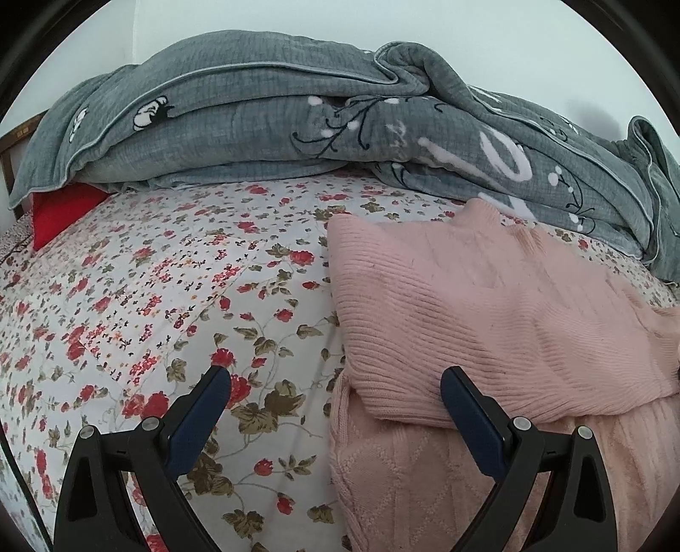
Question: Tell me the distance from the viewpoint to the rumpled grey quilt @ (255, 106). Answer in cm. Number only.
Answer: 26.5

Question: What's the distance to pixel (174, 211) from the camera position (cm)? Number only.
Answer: 29.2

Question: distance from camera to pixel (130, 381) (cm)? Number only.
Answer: 11.3

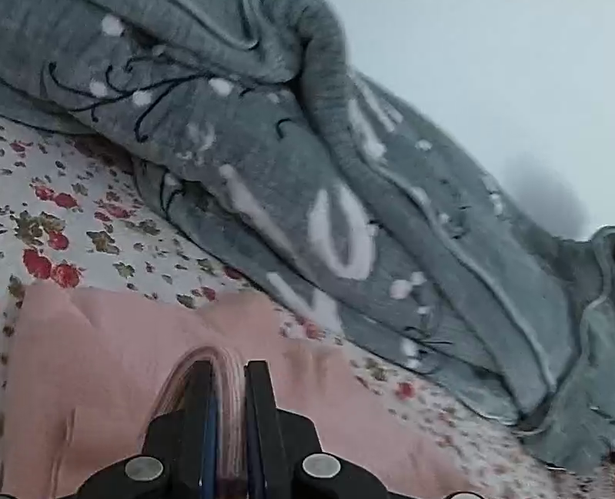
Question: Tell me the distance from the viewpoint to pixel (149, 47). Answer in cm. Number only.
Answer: 34.0

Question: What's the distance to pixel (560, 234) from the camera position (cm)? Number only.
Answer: 93.1

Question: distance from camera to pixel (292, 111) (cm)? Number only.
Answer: 41.9

